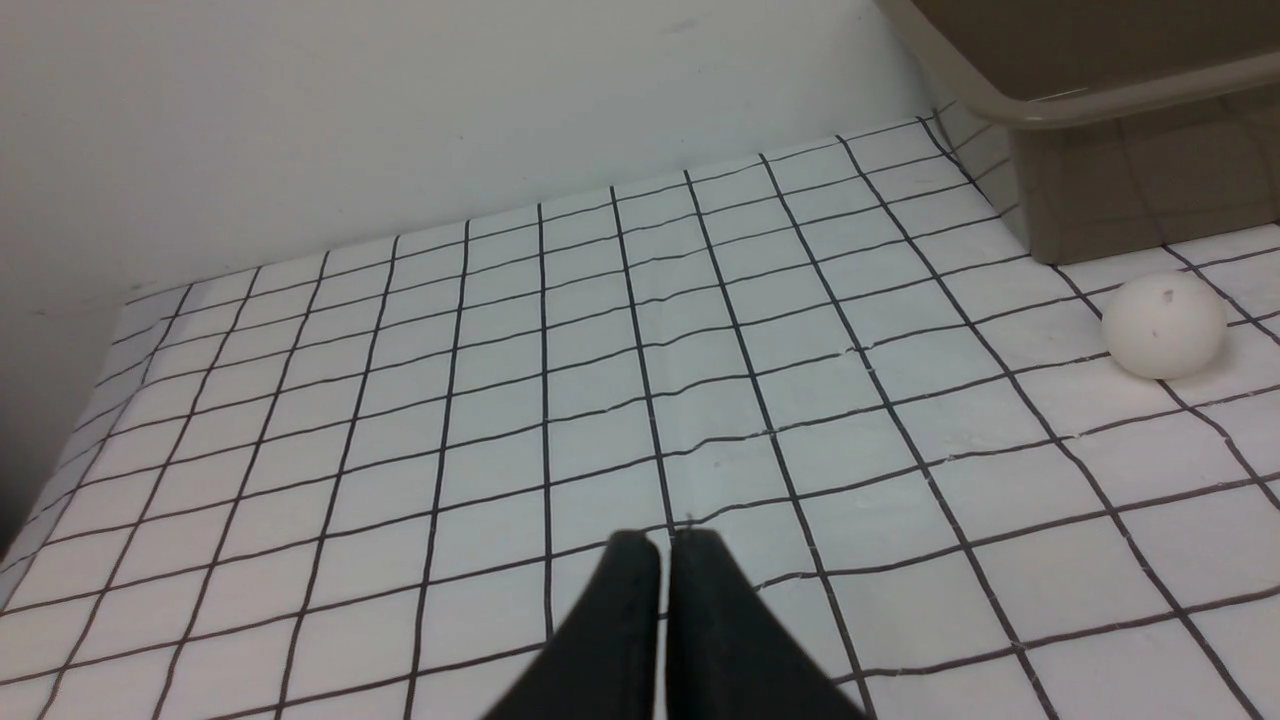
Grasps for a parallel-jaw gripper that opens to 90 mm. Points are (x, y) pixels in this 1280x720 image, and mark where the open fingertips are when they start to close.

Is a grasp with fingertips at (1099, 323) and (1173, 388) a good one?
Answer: Yes

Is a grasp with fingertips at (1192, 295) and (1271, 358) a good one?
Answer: No

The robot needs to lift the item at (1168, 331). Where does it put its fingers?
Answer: [[1070, 338], [1255, 358]]

